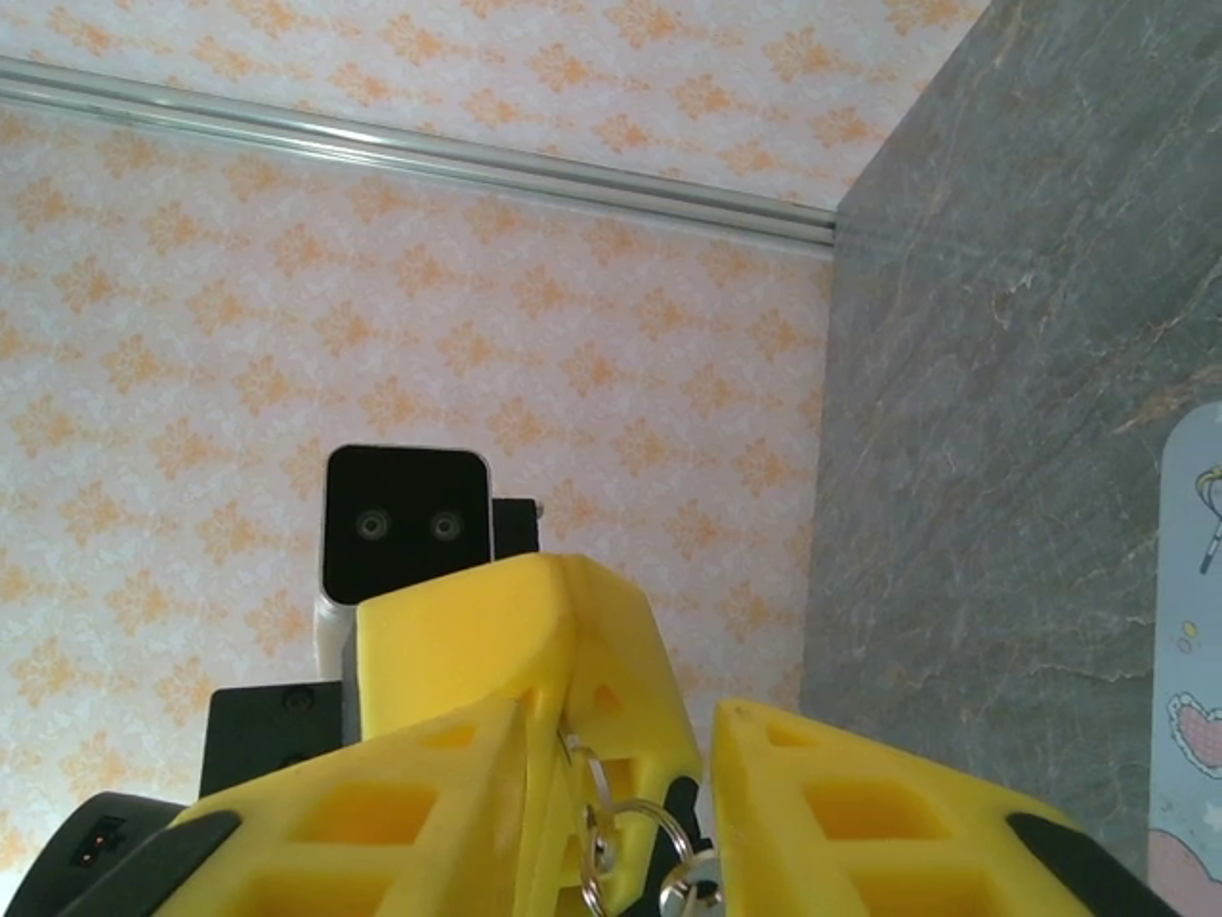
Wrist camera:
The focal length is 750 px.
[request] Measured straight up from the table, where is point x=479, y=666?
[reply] roughly 237 millimeters
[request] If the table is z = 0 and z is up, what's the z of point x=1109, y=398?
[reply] roughly 0 millimeters
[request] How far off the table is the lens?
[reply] roughly 231 millimeters
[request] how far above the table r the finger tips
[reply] roughly 218 millimeters
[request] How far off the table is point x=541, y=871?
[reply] roughly 224 millimeters
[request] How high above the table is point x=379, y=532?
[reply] roughly 271 millimeters
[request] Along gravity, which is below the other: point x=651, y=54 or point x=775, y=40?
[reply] point x=775, y=40
